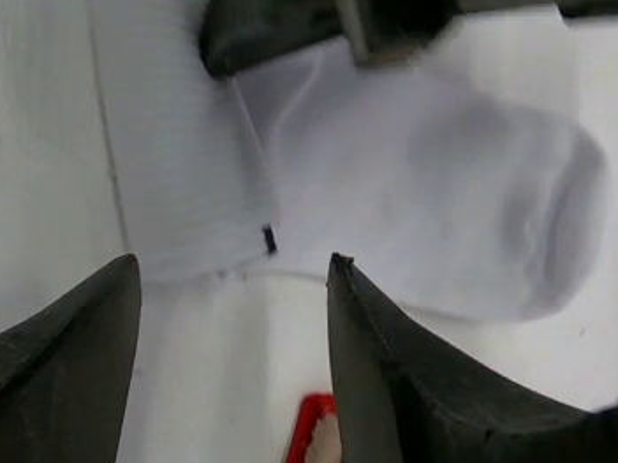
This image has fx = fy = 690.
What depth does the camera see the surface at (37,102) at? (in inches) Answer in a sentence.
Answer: Relative to the camera, the surface at (37,102) sits at a depth of 7.1 in.
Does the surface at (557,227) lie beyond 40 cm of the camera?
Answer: No.
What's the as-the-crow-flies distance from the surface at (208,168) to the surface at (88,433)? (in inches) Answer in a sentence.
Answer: Measured point to point, the surface at (208,168) and the surface at (88,433) are 4.2 in apart.
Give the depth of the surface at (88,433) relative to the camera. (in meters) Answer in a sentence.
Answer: The distance from the camera to the surface at (88,433) is 0.108 m.
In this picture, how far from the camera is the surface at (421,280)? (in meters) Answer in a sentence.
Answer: Seen from the camera, the surface at (421,280) lies at a depth of 0.256 m.
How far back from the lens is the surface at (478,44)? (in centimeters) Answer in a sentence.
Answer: The depth of the surface at (478,44) is 26.1 cm.
